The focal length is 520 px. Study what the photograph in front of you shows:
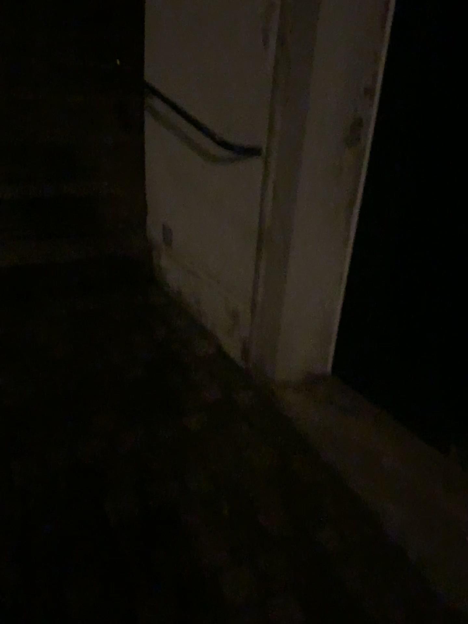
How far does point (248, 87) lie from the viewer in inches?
62.8

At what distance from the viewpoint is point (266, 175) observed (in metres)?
1.58

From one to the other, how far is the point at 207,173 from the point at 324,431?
99 cm

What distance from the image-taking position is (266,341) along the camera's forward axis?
67.8 inches

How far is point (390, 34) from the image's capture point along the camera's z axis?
137 cm

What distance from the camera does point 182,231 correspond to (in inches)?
84.1

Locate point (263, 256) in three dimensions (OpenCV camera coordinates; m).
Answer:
(0.10, -0.16, 1.67)

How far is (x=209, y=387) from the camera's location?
1.84 metres

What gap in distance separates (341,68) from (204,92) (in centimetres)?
62

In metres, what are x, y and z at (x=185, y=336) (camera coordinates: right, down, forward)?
(-0.19, 0.12, 2.09)

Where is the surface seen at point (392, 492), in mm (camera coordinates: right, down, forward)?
(415, 487, 1361)

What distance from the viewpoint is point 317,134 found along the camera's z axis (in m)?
1.39

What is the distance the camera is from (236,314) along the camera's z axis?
6.14 ft

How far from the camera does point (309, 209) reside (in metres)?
1.48
